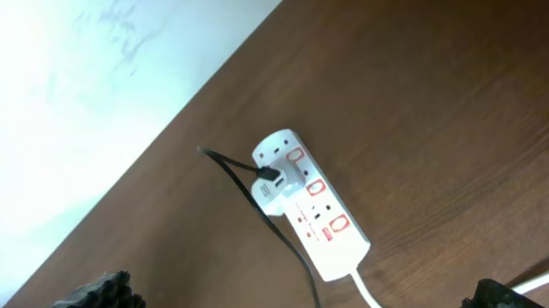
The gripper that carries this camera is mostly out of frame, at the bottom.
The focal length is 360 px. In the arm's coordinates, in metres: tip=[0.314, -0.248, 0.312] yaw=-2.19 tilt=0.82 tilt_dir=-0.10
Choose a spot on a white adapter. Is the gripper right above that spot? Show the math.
White adapter: at (300, 197)
Where the gripper would land: (450, 269)
Gap right in the picture: about -0.164 m
Gap up in the picture: about 0.084 m
Picture right, in the arm's axes = (cos(yaw), sin(yaw)) = (cos(-2.19), sin(-2.19)) = (-0.580, -0.814)
Picture up, in the arm's axes = (-sin(yaw), cos(yaw)) = (0.814, -0.580)
Move = gap right * picture right + gap up * picture up = -0.164 * (-0.580, -0.814) + 0.084 * (0.814, -0.580) = (0.163, 0.085) m
New position = tip + move = (0.314, -0.248) + (0.163, 0.085) = (0.477, -0.163) m
Length of the move = sqrt(0.163^2 + 0.085^2) = 0.184 m
Lined up (within 0.02 m)? 0.184 >= 0.02, so no
